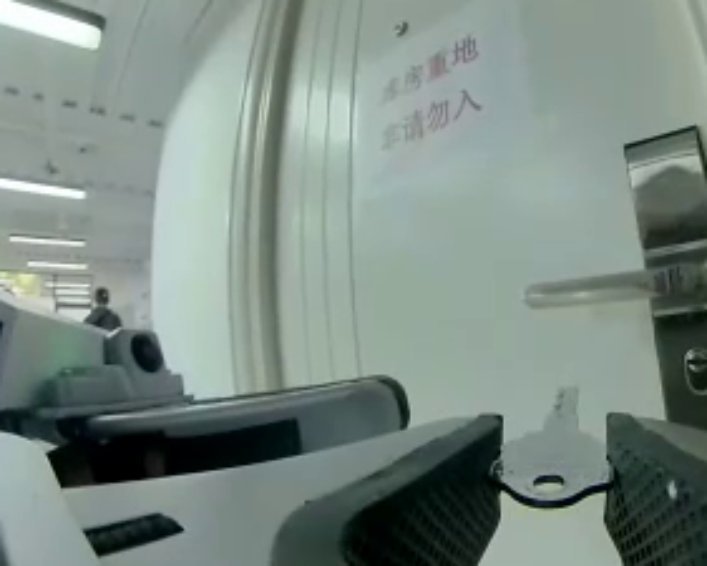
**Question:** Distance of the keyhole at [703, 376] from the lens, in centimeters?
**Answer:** Estimated at 20.9 cm.

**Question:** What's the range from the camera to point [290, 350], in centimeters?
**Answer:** Approximately 76.9 cm.

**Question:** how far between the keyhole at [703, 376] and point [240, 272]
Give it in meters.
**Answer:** Around 0.831 m, point to point.

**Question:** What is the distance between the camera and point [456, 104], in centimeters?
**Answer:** Somewhere near 44.3 cm.

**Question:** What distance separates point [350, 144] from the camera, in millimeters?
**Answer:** About 628 mm.

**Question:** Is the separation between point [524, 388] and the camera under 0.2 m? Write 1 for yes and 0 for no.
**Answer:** 0

